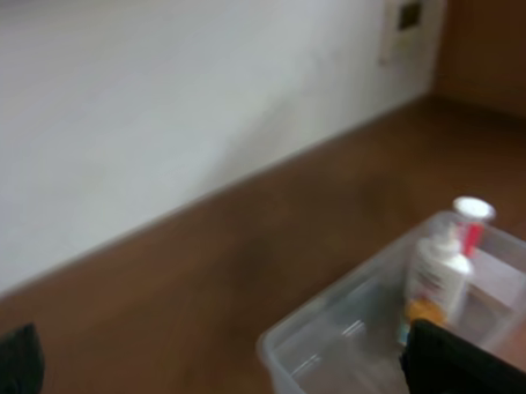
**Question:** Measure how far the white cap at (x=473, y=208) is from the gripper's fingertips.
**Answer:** 16.6 inches

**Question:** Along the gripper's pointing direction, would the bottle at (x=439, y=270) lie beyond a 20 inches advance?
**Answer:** no

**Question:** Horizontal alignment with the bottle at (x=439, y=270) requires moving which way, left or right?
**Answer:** right

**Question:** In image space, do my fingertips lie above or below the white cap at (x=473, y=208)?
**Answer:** below

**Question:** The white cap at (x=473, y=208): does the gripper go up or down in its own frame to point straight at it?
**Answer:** down

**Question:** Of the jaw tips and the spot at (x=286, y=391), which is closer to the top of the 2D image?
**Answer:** the jaw tips

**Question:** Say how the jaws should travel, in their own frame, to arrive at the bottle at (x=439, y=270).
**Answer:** 9.3 inches to the right; 6.7 inches down; 10.7 inches forward

